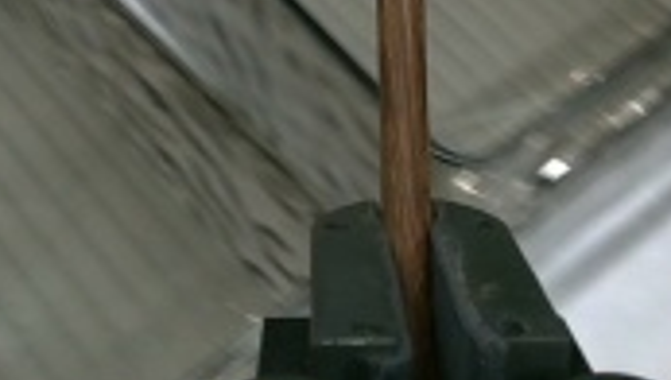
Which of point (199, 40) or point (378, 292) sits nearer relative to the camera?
point (378, 292)

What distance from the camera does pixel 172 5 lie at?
0.865 feet

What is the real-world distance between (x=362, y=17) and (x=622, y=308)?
128mm

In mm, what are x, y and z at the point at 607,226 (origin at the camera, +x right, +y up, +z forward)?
(82, -11, 255)

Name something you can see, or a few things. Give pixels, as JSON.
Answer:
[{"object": "thin brown chopstick", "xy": [401, 21]}]

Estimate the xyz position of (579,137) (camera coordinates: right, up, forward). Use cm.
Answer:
(6.2, 1.3, 21.4)

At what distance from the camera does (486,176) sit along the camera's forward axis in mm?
186

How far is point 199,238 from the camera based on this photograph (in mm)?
244

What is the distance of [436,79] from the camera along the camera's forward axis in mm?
278

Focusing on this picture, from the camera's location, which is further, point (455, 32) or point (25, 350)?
point (455, 32)

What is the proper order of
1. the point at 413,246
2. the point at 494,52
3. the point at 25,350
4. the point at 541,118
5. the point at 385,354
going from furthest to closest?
the point at 494,52, the point at 25,350, the point at 541,118, the point at 413,246, the point at 385,354

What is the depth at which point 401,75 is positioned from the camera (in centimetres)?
11.0

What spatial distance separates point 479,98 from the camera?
0.904 feet

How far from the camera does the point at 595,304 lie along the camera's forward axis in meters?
0.24

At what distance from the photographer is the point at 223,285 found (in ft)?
0.78

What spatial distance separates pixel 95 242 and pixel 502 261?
0.569 feet

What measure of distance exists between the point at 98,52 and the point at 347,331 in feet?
0.54
